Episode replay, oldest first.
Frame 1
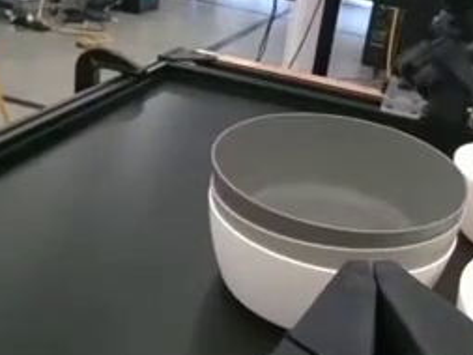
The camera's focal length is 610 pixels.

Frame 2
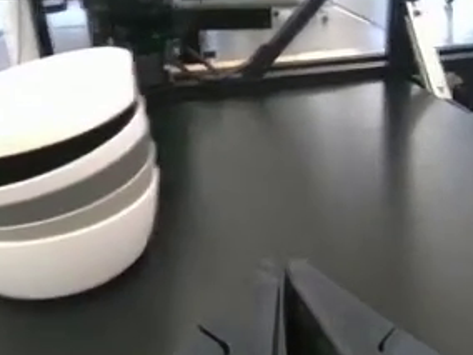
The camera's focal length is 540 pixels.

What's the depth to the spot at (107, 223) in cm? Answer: 35.7 centimeters
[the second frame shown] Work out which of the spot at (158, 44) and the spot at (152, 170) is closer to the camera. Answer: the spot at (152, 170)
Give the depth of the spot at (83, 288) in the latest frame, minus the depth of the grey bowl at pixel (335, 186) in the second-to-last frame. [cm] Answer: -7.8 centimeters
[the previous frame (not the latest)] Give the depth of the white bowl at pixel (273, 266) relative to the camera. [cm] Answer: 34.2 centimeters
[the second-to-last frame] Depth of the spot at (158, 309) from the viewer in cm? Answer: 37.1 centimeters
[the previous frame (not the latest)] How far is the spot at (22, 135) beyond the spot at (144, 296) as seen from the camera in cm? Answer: 17.2 centimeters
